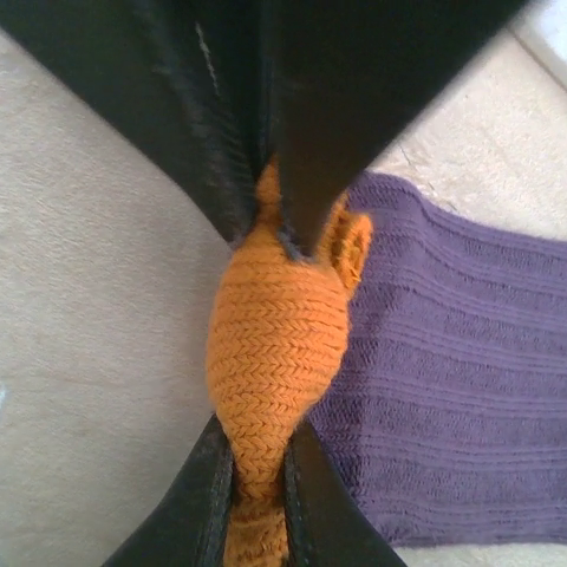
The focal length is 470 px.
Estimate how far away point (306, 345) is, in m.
0.081
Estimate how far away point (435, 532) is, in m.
0.110
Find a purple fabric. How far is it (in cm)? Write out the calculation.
Location: (474, 418)
Opposite edges: (471, 543), (473, 224)
Span in pixels = √((473 − 471)² + (543 − 224)²) = 319 px
True span ≈ 8.6 cm
Depth = focal length × true span ÷ span in pixels = 470 × 8.6 ÷ 319 = 12.7 cm
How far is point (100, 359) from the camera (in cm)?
9.5
